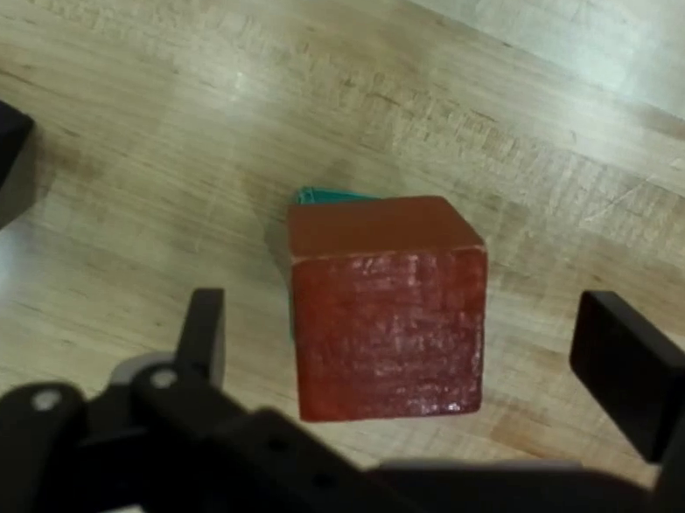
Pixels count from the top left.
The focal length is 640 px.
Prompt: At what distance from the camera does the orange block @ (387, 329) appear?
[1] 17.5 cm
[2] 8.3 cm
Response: [1] 17.5 cm

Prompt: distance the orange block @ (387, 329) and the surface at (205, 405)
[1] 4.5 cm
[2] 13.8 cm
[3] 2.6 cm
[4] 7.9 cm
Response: [4] 7.9 cm

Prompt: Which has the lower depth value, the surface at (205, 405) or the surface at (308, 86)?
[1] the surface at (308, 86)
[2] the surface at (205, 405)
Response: [2] the surface at (205, 405)

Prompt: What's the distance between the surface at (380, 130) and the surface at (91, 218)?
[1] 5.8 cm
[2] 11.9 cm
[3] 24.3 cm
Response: [2] 11.9 cm

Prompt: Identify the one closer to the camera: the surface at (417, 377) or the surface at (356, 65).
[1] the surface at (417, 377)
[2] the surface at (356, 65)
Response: [1] the surface at (417, 377)

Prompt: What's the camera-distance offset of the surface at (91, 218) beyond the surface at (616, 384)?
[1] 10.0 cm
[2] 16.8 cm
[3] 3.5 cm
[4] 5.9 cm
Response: [1] 10.0 cm

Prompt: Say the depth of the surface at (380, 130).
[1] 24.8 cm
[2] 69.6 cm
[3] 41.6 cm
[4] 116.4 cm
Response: [1] 24.8 cm

